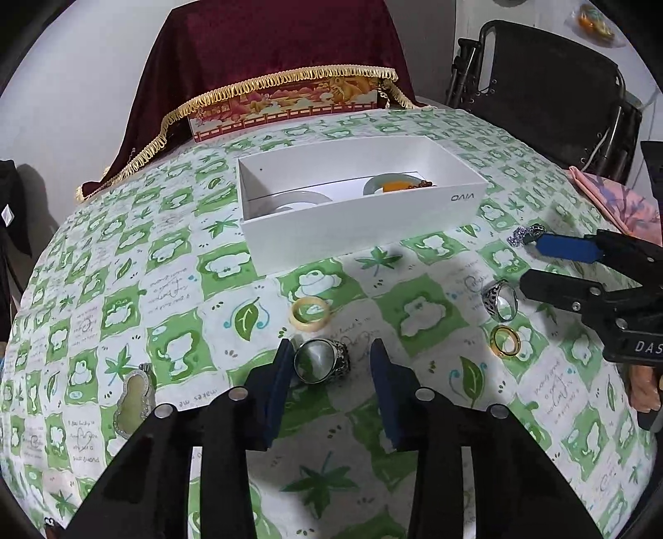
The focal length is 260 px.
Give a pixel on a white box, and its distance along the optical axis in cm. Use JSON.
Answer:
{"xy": [360, 219], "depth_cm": 15.4}

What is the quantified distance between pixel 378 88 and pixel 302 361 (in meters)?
0.570

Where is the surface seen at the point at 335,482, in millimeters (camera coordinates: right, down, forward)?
(2, 87, 85)

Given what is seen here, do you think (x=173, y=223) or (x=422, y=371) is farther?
(x=173, y=223)

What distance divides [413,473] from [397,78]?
594mm

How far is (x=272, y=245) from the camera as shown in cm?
14.7

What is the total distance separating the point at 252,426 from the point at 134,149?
1.723 feet

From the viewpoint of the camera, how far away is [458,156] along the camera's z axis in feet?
0.945

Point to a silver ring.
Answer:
(321, 360)

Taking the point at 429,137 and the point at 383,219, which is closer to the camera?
the point at 383,219

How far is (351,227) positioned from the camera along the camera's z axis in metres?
0.157

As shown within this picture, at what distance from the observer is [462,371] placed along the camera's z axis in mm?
117

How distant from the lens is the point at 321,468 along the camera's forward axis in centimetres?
8.9

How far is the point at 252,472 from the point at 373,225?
0.514 feet

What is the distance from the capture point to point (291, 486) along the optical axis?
0.083 metres

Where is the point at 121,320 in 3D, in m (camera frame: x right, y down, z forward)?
(-0.150, 0.027, 0.134)

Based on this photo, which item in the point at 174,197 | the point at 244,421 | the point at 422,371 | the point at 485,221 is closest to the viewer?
the point at 244,421

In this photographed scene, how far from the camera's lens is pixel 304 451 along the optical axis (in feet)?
0.310

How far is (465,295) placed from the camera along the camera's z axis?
0.148 m

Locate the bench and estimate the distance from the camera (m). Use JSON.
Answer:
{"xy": [124, 265], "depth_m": 0.169}
